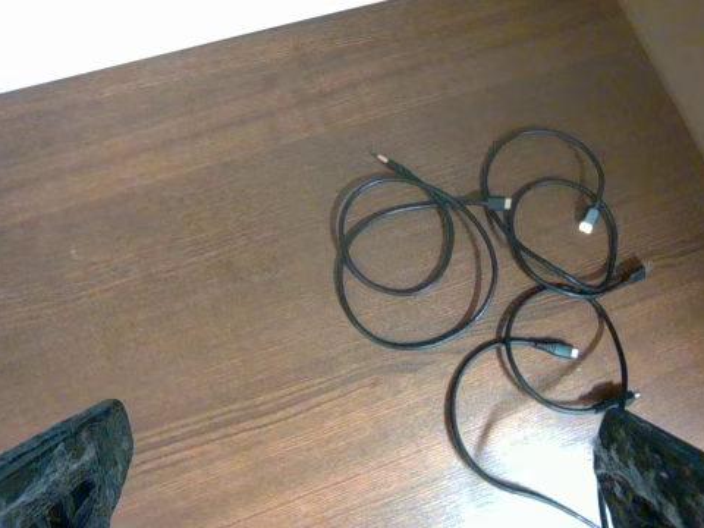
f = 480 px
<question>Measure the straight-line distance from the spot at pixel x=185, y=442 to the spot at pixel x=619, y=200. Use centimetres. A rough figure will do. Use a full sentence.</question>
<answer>In the real scene, the spot at pixel x=185, y=442 and the spot at pixel x=619, y=200 are separated by 53 centimetres, point to point.</answer>
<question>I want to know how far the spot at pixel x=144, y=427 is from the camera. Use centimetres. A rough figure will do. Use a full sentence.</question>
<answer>From where the picture was taken, the spot at pixel x=144, y=427 is about 45 centimetres away.</answer>
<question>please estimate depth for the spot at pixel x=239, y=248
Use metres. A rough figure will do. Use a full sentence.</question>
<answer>The spot at pixel x=239, y=248 is at a depth of 0.49 metres.</answer>
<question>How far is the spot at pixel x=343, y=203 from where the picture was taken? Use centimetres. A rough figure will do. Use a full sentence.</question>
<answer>Looking through the camera, the spot at pixel x=343, y=203 is about 51 centimetres away.</answer>
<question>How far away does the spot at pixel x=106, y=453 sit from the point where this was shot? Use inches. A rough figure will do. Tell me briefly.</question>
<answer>The spot at pixel x=106, y=453 sits 3 inches from the camera.</answer>
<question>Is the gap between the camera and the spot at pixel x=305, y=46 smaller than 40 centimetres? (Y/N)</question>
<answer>N</answer>
